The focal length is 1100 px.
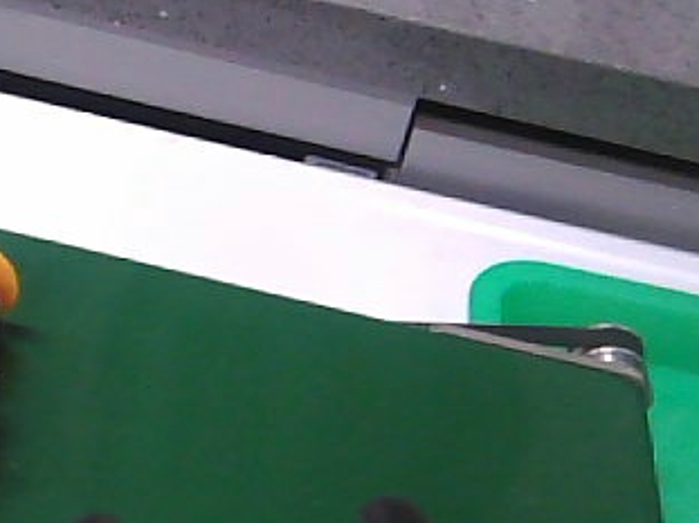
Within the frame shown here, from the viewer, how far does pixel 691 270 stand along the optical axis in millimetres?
578

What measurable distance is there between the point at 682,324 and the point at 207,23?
0.254 metres

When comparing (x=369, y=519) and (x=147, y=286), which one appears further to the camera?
(x=147, y=286)

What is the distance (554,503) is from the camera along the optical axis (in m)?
0.346

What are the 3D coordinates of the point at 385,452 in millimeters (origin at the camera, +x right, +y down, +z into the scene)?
(11, 59, 345)

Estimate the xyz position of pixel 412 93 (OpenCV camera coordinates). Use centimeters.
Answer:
(3.0, -8.1, 53.9)

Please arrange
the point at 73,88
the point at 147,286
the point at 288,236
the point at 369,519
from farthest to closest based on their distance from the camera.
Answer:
the point at 73,88
the point at 288,236
the point at 147,286
the point at 369,519

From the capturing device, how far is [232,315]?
376 millimetres

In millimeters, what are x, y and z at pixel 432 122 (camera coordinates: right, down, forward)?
(41, -70, 567)

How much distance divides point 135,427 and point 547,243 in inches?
11.63

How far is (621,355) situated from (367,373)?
96 millimetres

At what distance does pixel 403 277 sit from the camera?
1.717 feet

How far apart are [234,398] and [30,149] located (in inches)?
9.48

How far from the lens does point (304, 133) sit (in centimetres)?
57.6

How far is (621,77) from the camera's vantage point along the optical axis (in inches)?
20.66

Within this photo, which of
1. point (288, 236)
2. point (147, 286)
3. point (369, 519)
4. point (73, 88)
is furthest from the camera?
point (73, 88)

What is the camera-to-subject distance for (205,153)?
22.08 inches

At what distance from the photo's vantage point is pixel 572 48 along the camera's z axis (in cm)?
52.9

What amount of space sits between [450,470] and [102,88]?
31.3cm

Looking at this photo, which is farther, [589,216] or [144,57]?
[589,216]

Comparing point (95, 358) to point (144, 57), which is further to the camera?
point (144, 57)

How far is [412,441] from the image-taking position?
13.85 inches

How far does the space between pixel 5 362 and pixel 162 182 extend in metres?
0.211
